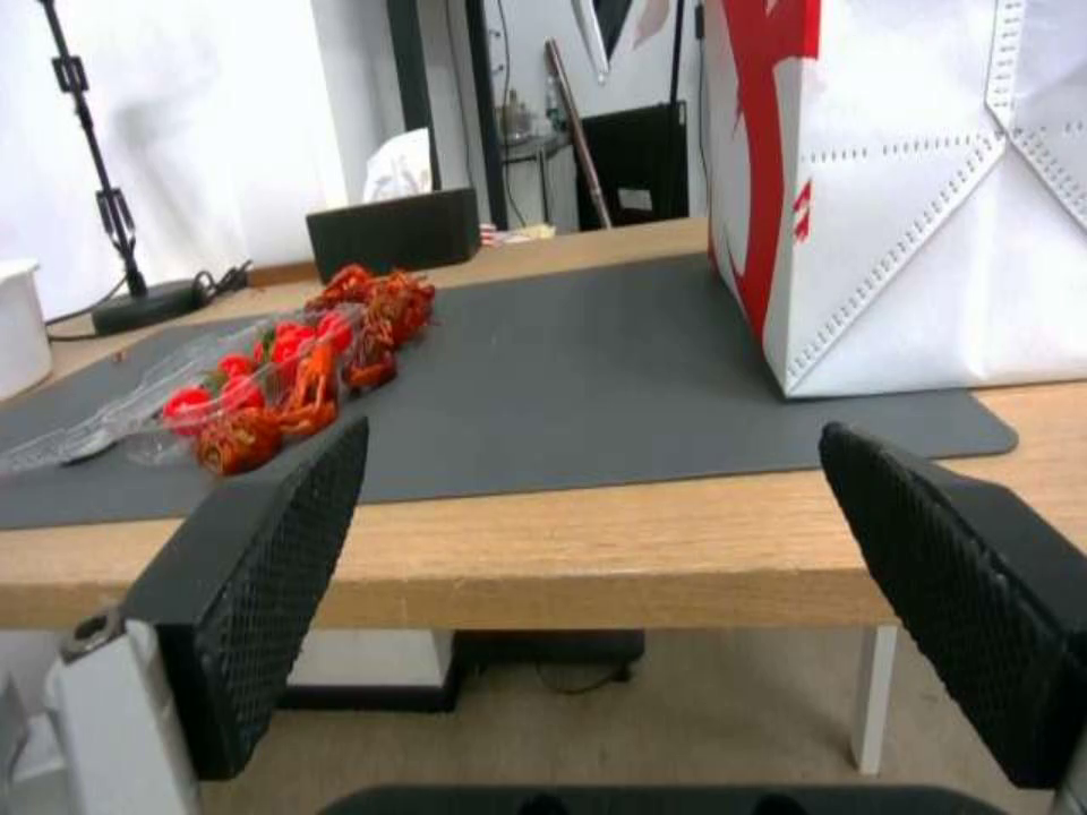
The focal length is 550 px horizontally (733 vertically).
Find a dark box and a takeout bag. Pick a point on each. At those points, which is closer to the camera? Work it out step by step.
Dark box: pixel (428, 230), depth ≈ 77.3 cm
Takeout bag: pixel (896, 145), depth ≈ 26.1 cm
Compare the depths: 26.1 < 77.3
Answer: takeout bag
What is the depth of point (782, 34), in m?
0.279
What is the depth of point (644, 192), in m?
2.655
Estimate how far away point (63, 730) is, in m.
0.060
